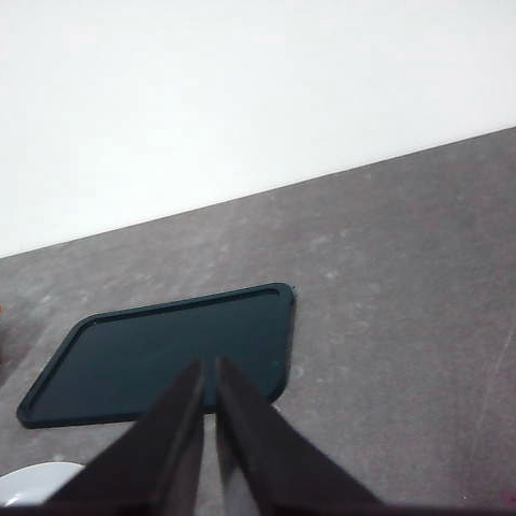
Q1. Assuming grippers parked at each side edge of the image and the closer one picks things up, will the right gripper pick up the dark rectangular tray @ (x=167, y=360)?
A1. no

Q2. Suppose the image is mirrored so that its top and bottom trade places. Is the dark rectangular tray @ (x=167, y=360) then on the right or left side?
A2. left

